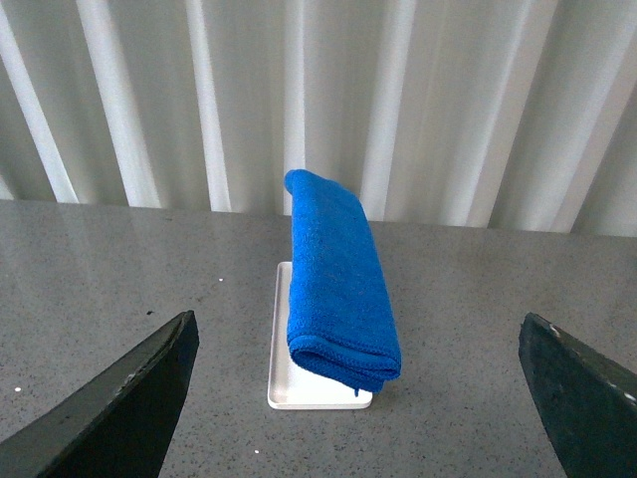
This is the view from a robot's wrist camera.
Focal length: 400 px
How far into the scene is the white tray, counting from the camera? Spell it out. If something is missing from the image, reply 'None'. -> four hundred nineteen millimetres
